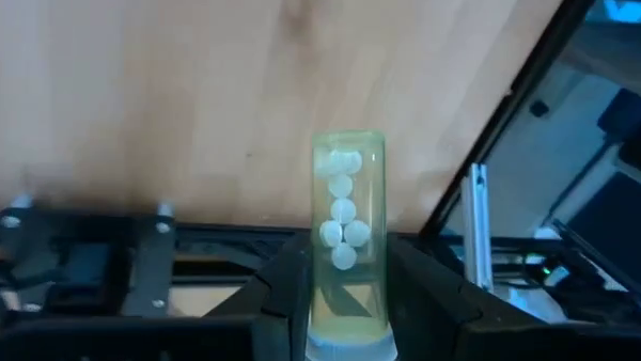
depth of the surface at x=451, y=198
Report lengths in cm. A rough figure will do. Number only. 40
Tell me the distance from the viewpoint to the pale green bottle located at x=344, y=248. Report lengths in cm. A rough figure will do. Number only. 10
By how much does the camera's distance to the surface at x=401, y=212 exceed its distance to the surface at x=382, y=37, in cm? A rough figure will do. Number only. 13
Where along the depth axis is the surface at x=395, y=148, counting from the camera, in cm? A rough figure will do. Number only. 34
